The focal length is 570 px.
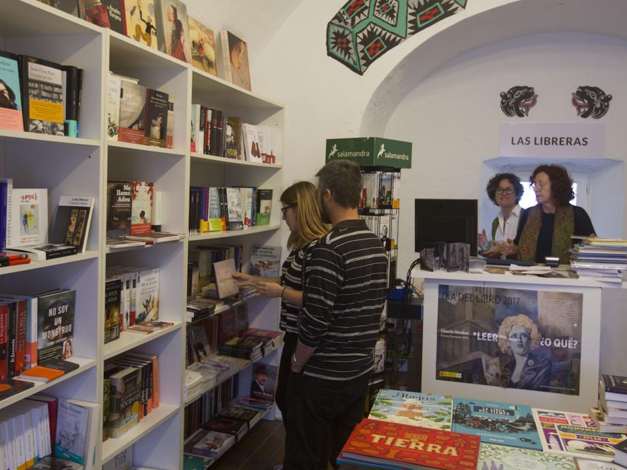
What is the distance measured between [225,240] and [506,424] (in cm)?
243

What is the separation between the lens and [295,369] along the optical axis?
2580 mm

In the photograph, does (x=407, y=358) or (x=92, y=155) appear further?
(x=407, y=358)

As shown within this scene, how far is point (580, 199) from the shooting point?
4.93m

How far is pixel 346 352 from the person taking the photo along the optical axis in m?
2.51

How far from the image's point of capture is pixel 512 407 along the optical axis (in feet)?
7.56

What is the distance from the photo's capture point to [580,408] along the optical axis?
3043mm

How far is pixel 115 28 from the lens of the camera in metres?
2.51

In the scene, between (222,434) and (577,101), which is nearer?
(222,434)

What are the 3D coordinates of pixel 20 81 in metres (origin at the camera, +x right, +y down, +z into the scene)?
(-0.99, -0.52, 1.93)

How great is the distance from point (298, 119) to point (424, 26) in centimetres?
113

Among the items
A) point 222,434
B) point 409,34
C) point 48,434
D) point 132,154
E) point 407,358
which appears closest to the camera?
point 48,434

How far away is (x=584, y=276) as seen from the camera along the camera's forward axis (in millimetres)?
3133

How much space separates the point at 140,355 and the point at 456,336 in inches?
66.7

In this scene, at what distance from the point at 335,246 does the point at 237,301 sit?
1303 millimetres

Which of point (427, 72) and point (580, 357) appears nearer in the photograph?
point (580, 357)

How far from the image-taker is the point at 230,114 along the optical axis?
13.4ft

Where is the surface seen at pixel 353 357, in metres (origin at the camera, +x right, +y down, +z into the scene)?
(0.18, 0.54, 2.53)

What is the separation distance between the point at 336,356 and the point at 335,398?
215mm

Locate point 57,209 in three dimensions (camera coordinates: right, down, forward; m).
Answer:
(-0.99, -0.10, 2.23)

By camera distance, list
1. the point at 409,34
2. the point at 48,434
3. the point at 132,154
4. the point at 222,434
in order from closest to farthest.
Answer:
the point at 48,434
the point at 132,154
the point at 222,434
the point at 409,34

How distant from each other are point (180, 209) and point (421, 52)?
245 centimetres

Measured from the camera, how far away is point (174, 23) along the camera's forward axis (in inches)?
121
